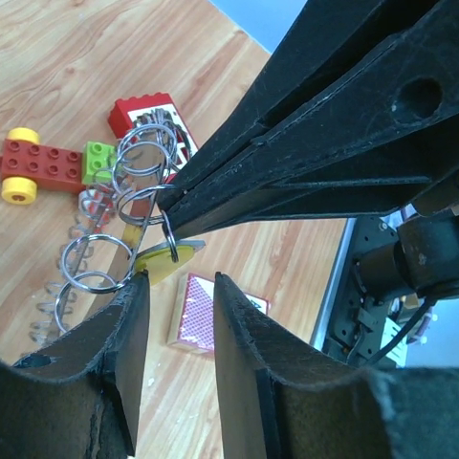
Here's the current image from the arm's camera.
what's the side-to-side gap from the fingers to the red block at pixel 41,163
I'd say 11.9 cm to the left.

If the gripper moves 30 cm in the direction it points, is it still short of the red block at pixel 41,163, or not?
Nope

